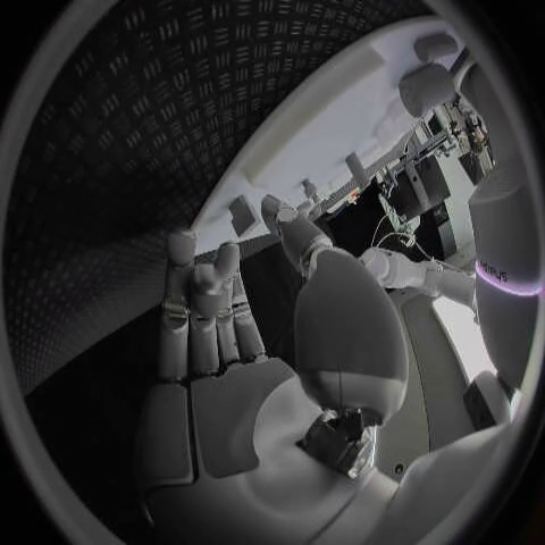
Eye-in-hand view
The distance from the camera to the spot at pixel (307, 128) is 67 mm.
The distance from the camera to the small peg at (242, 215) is 114 mm.
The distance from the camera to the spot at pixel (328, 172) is 153 mm.
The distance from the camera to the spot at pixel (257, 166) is 81 mm.
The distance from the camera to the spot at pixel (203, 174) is 79 mm.
